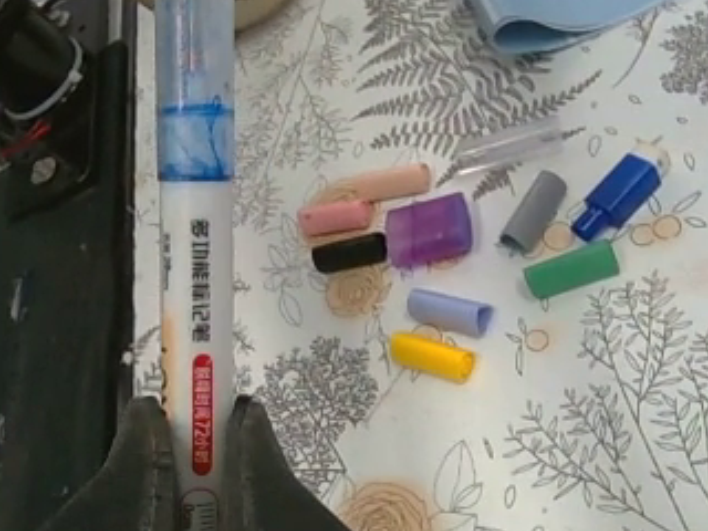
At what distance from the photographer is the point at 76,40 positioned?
548 mm

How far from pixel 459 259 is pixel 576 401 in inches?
3.00

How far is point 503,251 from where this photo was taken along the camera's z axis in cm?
34.5

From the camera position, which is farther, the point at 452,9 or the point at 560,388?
the point at 452,9

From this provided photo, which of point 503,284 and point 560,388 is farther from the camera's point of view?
point 503,284

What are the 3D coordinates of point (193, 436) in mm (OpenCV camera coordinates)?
(-24, 26, 128)

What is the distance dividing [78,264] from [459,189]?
0.700 ft

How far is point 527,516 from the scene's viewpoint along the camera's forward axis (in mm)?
287

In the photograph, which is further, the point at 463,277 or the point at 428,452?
the point at 463,277

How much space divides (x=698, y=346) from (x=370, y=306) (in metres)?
0.120

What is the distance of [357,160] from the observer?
404mm

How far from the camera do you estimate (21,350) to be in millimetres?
442

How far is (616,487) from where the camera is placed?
0.280 m

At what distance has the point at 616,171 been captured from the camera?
32.8 cm

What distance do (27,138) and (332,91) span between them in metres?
0.222

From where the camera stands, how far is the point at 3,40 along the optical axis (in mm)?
496

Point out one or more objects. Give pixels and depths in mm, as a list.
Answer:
- loose pen caps [430,226]: 347 mm

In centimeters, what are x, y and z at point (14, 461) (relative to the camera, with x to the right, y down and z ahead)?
(-16.5, 9.5, 40.1)
